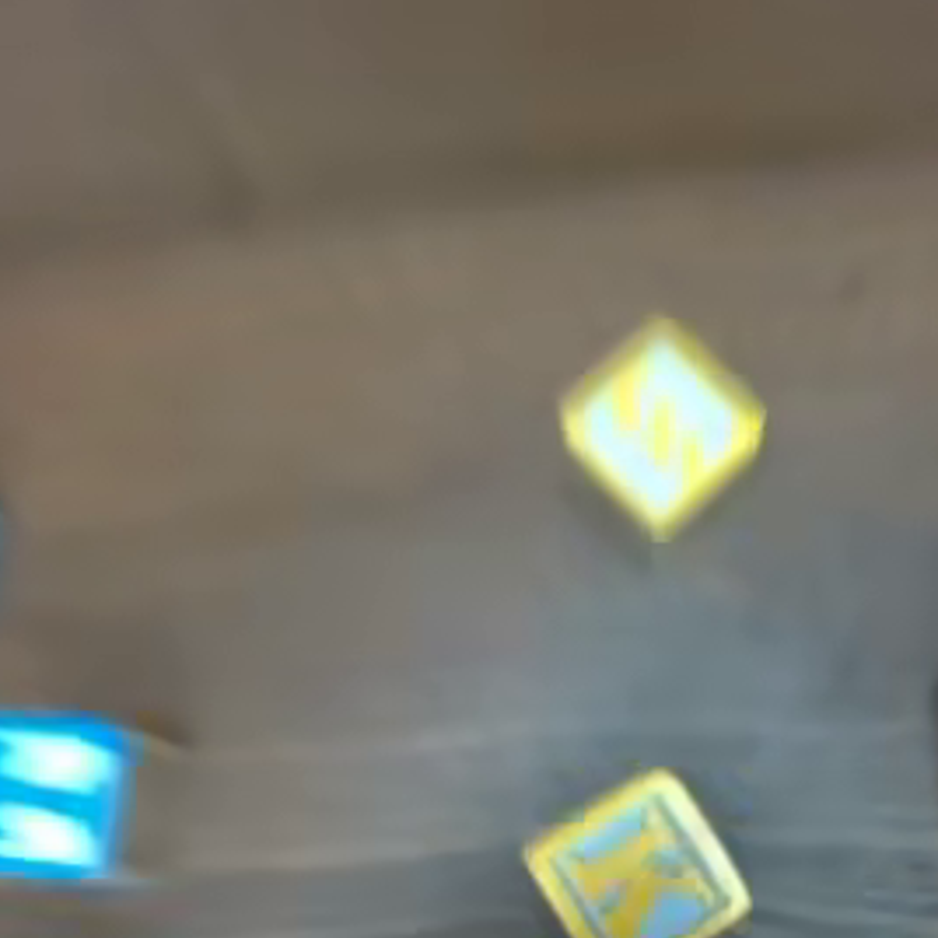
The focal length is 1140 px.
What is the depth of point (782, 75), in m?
0.26
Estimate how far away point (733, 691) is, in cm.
23.6
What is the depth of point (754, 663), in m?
0.24
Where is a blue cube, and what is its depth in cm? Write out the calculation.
Pixel: (43, 775)
Edge pixels: (28, 877), (49, 710)
Apparent size = sqrt((49 - 28)^2 + (877 - 710)^2) = 168 px
True size: about 3.2 cm
Distance from the camera = focal length * true size / apparent size = 1140 * 3.2 / 168 = 21.7 cm
